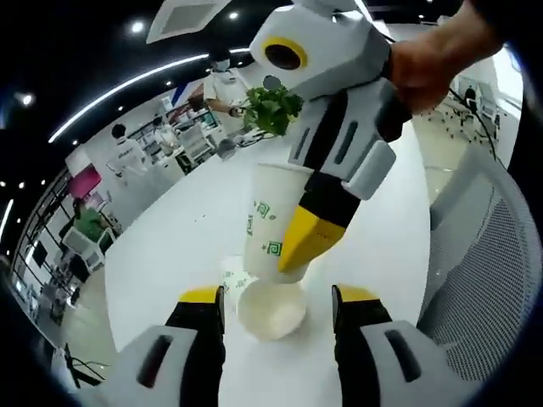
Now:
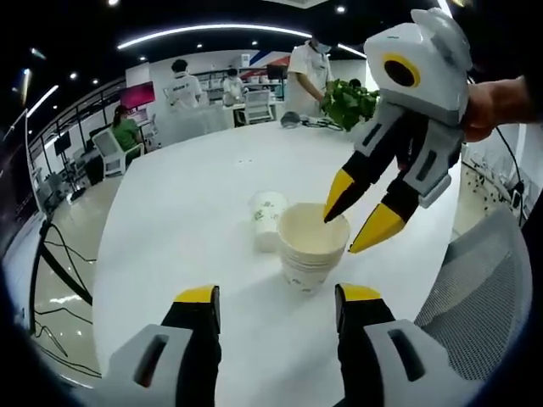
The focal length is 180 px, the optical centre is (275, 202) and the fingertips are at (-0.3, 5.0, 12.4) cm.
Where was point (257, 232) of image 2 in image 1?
[234, 301]
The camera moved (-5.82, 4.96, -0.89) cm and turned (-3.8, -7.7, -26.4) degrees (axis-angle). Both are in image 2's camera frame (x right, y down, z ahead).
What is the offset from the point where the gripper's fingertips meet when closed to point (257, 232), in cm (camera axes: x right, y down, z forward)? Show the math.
Same point in image 1: (234, 301)
Lens distortion: too large to triangulate
Depth by eye ~ 26.3 cm
Right of the camera = (x - centre x) * depth / focal length = (257 - 275) * 26.3 / 180 = -2.6 cm
Down from the camera = (y - centre y) * depth / focal length = (232 - 202) * 26.3 / 180 = 4.4 cm
From the fingertips = (right, down, depth) - fingertips = (-2.6, 4.4, 26.3) - (-0.3, 5.0, 12.4) = (-2.3, -0.6, 13.9) cm
Between the fingers? no
